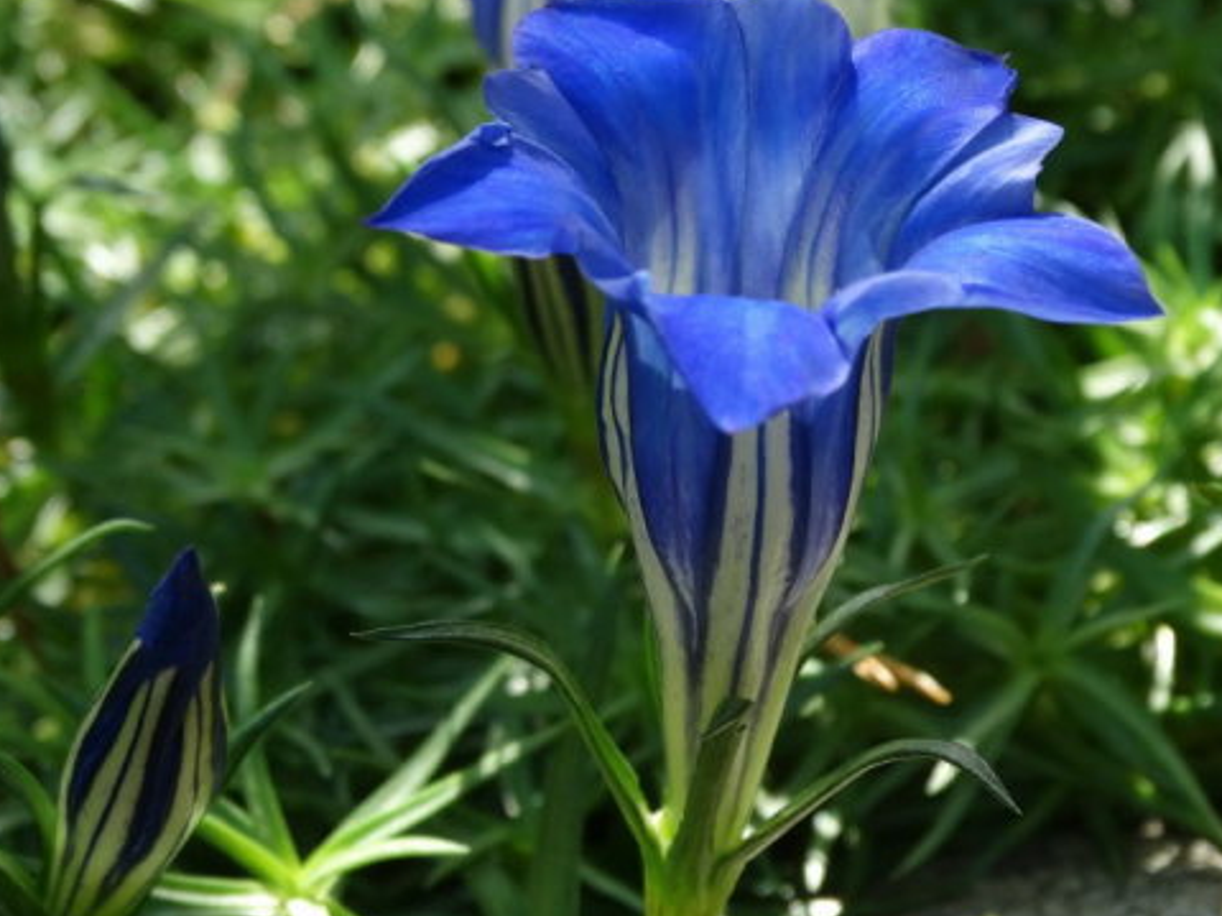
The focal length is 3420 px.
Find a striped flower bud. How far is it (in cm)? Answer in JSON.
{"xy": [141, 764], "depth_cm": 20.8}
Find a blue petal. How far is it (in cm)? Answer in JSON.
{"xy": [1006, 276], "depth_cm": 18.3}
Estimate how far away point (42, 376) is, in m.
0.281
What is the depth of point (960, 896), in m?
0.251
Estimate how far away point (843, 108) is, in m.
0.197
